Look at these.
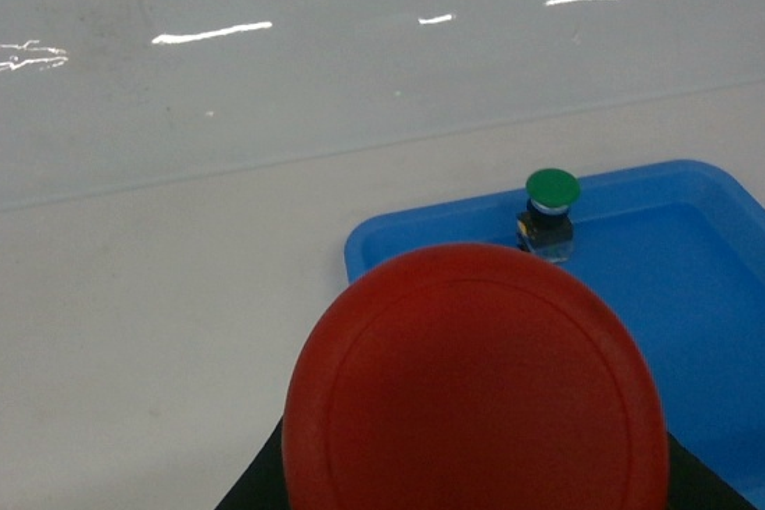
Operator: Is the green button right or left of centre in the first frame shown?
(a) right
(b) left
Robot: (a) right
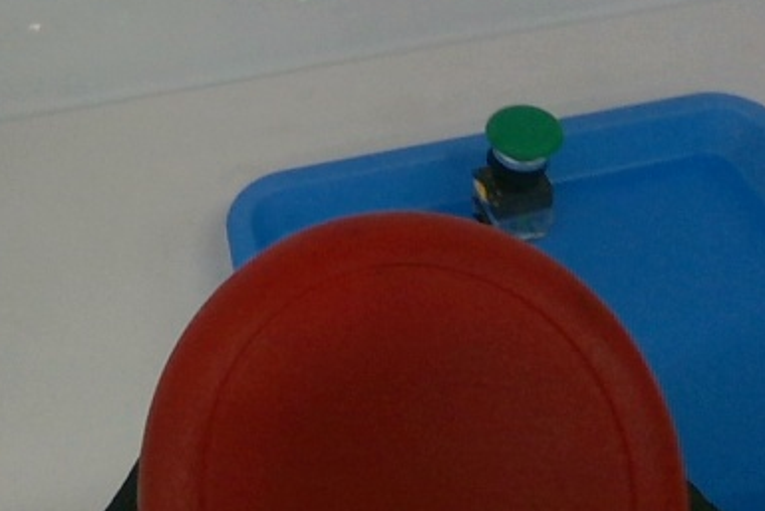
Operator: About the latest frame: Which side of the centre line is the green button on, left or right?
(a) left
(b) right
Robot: (b) right
